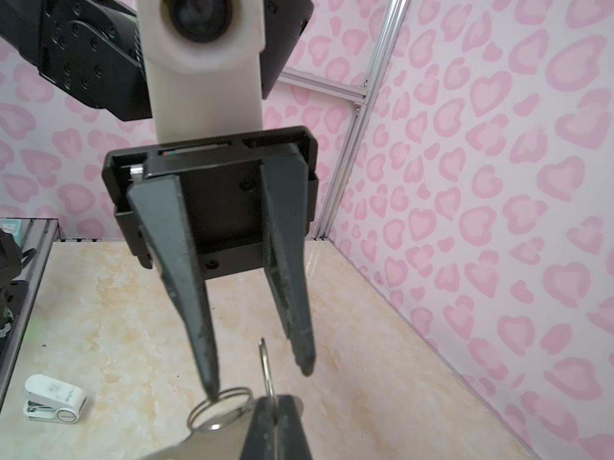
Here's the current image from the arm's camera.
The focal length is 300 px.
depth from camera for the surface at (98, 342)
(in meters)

0.416m

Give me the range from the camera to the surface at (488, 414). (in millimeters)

545mm

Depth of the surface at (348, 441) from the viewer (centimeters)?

41.7cm

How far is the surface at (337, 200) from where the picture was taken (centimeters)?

95.6cm

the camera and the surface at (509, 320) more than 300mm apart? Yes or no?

yes

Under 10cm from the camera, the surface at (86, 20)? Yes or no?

no

